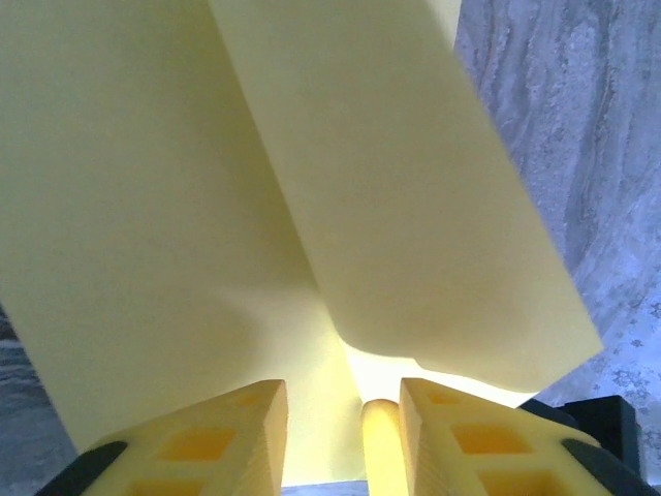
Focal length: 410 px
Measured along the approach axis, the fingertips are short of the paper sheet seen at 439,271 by 0.017 m.
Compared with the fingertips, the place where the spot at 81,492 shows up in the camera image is lower.
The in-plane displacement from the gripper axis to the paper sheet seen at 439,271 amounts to 0.023 m to the right and 0.025 m up.
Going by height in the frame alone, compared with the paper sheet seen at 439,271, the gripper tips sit lower.
